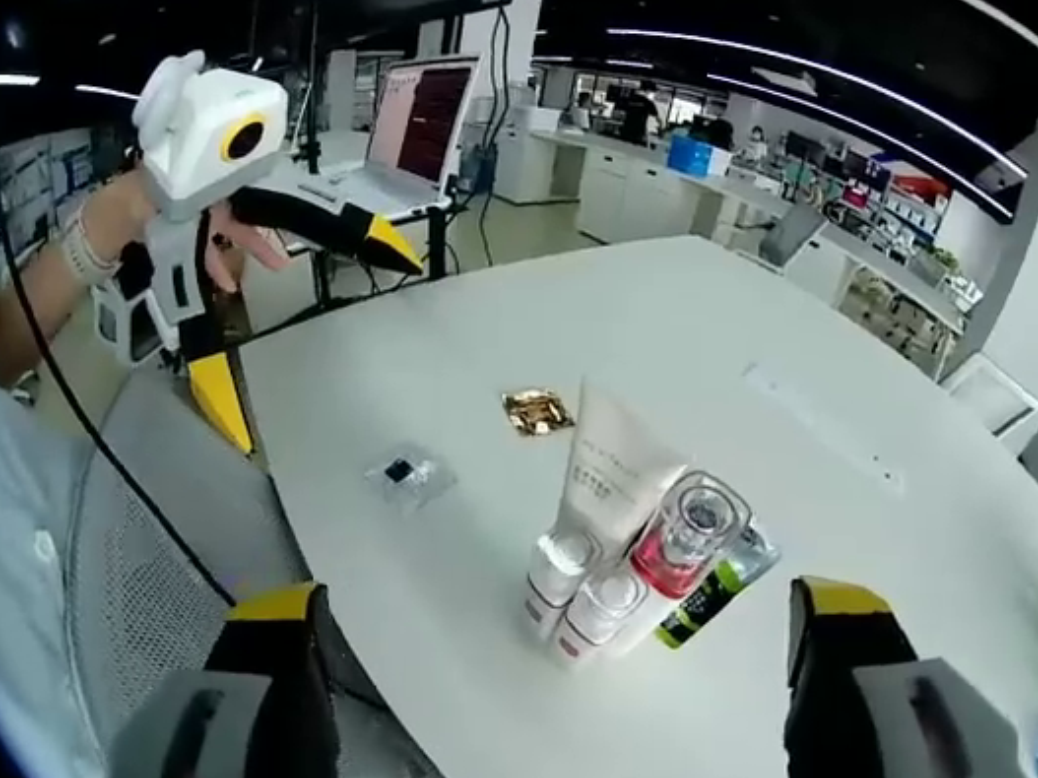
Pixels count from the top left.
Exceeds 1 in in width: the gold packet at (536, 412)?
Yep
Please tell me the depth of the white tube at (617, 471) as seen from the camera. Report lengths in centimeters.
Maybe 18.8 cm.
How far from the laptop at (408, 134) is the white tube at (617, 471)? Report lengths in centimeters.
Best guess: 69.2 cm.
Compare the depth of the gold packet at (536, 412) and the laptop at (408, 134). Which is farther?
The more distant is the laptop.
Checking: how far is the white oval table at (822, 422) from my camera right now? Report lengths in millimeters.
That's 510 mm.
